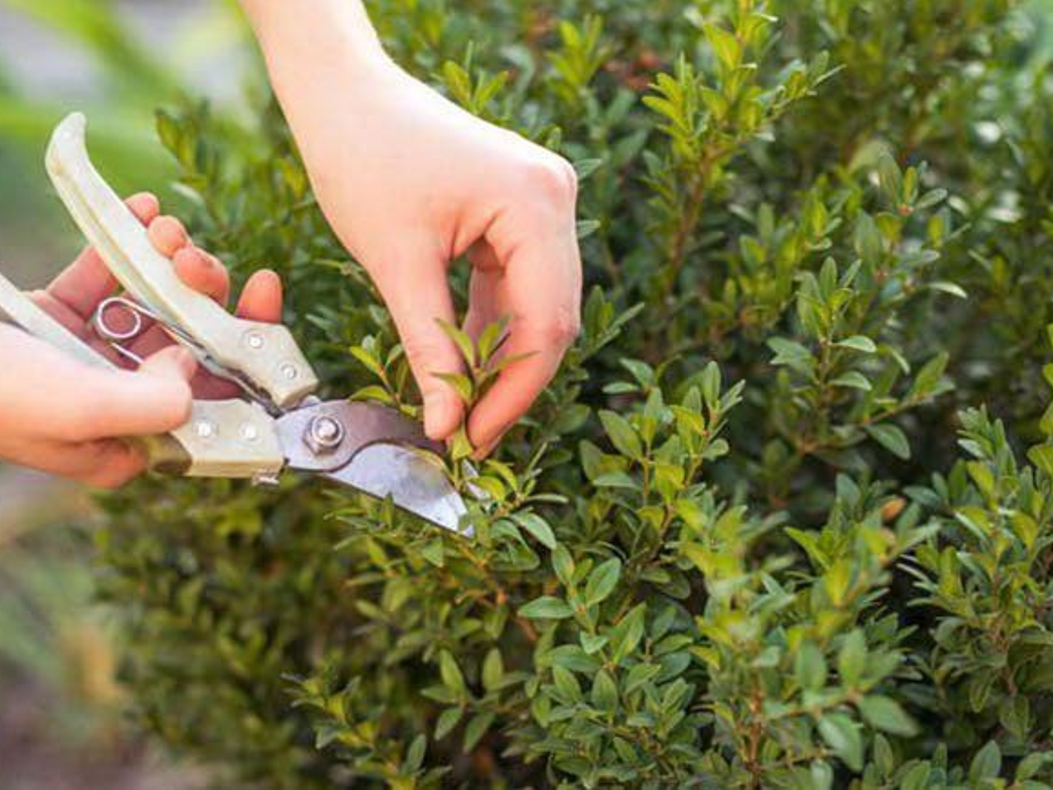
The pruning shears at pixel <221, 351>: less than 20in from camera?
no
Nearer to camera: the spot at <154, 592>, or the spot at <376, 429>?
the spot at <376, 429>
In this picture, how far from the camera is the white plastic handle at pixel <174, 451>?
~27.0in
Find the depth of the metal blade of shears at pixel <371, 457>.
~27.7in
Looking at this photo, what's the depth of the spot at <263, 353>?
~28.0in
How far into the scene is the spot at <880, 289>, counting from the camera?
~28.7in
